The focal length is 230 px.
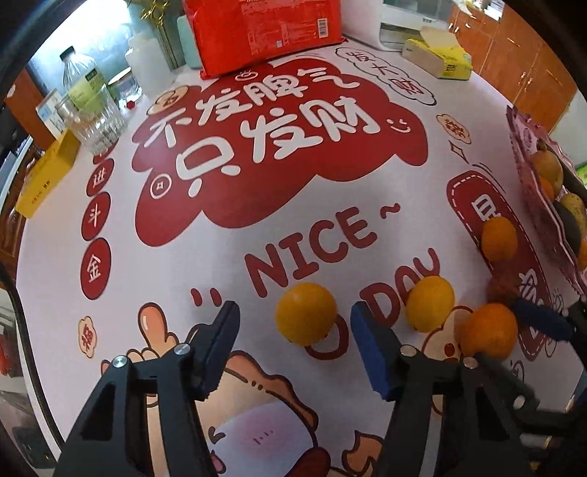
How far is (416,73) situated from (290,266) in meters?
0.39

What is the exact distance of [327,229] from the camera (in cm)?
15.5

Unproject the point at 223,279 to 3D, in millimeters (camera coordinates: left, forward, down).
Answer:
(46, 146, 21)

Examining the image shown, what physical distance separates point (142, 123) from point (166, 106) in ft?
0.14

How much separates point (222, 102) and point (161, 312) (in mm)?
241

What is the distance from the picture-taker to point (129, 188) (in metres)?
0.18

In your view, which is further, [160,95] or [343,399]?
[160,95]

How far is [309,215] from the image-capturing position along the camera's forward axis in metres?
0.16

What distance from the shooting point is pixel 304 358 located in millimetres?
125

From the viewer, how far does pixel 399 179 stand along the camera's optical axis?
0.552 feet

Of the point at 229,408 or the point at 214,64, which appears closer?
the point at 229,408

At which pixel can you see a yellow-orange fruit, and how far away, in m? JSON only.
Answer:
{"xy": [306, 314], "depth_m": 0.109}

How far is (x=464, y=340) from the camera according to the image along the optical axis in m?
0.11

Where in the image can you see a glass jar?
(92, 121)

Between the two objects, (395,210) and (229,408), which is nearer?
(229,408)

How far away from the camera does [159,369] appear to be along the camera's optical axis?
6.0cm

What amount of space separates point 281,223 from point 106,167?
257 millimetres

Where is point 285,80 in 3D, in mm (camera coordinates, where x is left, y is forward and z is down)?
(9, 236, -222)

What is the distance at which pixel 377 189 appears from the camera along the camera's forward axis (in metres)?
0.17
